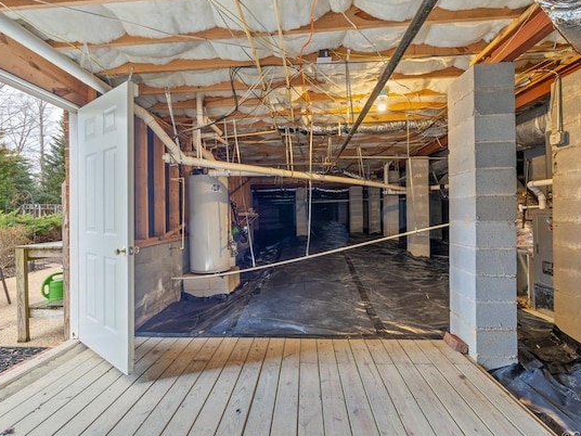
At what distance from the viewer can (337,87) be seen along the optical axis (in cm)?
264

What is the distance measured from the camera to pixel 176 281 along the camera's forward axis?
362 centimetres

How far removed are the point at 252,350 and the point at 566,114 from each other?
9.99 feet

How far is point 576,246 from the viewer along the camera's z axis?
2.23 meters

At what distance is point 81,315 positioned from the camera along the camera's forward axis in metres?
2.17

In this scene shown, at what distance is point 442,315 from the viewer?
2.91 m

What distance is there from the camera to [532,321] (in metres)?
2.81

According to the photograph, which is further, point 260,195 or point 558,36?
point 260,195

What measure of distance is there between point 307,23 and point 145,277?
2708 millimetres

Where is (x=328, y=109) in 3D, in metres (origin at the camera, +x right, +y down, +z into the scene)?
(0.43, -1.23, 3.23)

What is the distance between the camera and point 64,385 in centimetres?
168

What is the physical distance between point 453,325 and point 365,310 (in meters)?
0.95

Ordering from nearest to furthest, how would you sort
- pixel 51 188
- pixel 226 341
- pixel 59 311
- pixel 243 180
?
pixel 226 341, pixel 59 311, pixel 243 180, pixel 51 188

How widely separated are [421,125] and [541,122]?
111cm

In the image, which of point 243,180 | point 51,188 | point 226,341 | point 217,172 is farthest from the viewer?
point 51,188

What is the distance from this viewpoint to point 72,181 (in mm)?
2268

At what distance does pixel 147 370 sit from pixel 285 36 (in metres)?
2.34

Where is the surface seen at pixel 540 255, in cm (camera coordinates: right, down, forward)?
(271, 41, 318)

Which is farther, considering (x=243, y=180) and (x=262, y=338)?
(x=243, y=180)

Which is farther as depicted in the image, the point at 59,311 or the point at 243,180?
the point at 243,180

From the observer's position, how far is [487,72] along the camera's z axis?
2.00 meters

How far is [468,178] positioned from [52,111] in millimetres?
12337

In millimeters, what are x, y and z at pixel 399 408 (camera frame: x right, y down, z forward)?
(563, 987, 1496)
